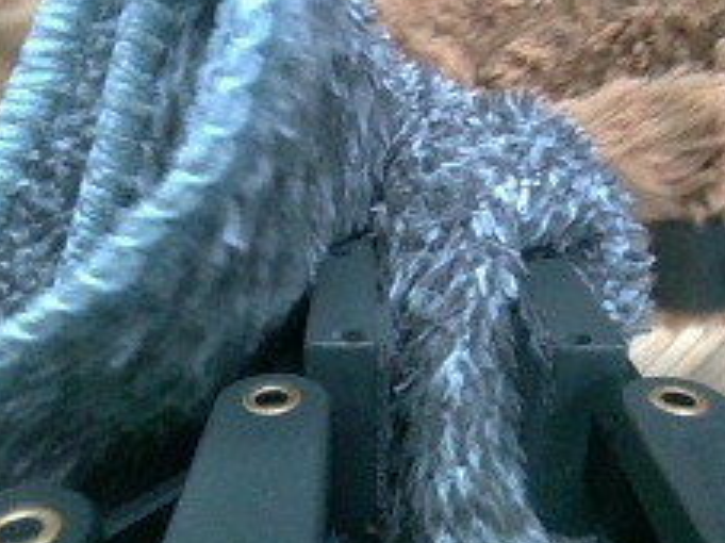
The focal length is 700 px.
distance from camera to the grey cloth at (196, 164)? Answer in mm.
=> The camera is 74 mm from the grey cloth at (196, 164).
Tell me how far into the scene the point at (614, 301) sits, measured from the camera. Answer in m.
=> Maybe 0.102 m.
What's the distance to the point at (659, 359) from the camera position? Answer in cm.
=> That's 20.3 cm.
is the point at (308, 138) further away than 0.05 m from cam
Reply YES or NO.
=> YES
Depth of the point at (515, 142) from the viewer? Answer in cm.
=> Roughly 11.2 cm from the viewpoint.
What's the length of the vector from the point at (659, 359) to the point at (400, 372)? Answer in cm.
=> Roughly 14.3 cm.
